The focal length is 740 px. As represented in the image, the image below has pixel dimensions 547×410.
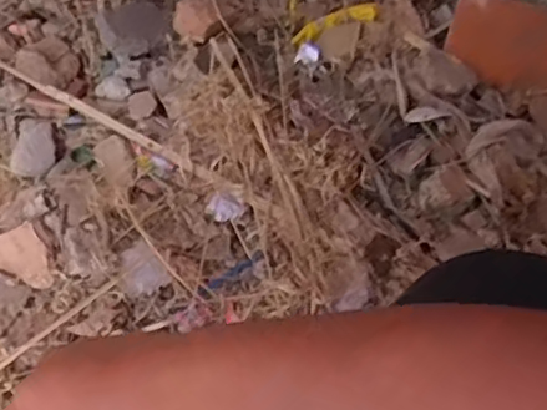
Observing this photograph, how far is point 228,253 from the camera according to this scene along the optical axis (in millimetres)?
869

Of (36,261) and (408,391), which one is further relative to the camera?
(36,261)

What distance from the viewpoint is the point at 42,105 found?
3.125ft

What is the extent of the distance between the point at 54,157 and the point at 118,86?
127 mm

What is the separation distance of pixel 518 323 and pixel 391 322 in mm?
55

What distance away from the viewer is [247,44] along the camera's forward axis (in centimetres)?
101.6

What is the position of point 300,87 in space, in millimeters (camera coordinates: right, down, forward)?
(35, -153, 973)

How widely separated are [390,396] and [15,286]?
59.9 cm

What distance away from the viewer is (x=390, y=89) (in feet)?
3.104

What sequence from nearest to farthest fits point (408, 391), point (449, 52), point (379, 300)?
point (408, 391) → point (379, 300) → point (449, 52)

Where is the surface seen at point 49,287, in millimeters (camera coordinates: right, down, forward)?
(-258, 94, 842)

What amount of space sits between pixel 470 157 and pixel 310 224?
0.212 m

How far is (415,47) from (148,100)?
1.164 ft

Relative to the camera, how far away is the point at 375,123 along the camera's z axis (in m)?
0.906

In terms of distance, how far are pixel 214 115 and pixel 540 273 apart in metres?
0.499

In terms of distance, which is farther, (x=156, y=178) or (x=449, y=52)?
(x=449, y=52)

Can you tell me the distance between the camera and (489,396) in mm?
319

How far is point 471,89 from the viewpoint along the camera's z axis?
95.4cm

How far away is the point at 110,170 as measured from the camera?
90.4 centimetres

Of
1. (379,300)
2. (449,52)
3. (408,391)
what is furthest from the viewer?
(449,52)

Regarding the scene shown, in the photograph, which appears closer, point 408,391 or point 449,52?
point 408,391

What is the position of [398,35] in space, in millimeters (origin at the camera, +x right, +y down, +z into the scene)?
(166, -227, 1004)

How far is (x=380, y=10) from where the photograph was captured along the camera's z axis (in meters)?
1.040
